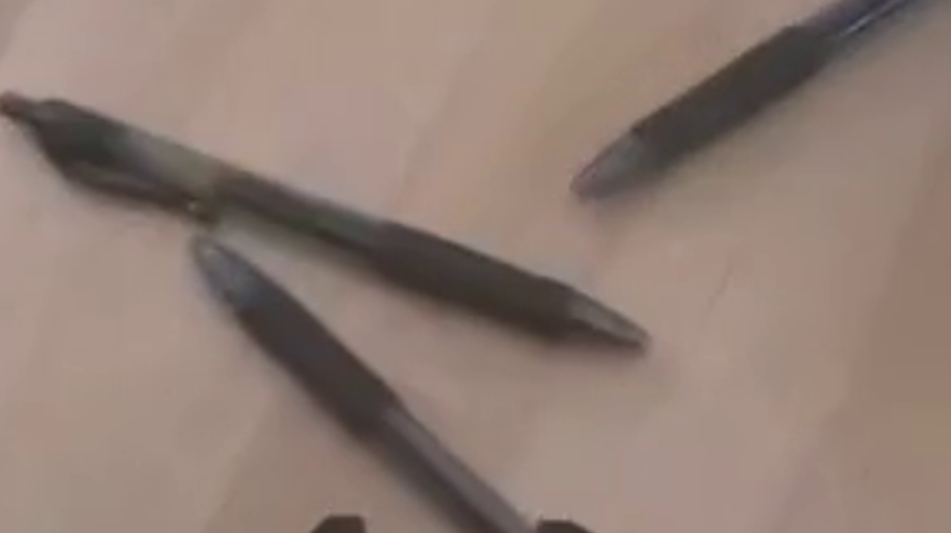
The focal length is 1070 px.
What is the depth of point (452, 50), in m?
0.226
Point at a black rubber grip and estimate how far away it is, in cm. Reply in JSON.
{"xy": [788, 57], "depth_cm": 21.3}
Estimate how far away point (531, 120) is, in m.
0.220
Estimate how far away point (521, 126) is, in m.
0.220
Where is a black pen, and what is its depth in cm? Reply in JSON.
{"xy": [123, 162], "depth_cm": 22.3}
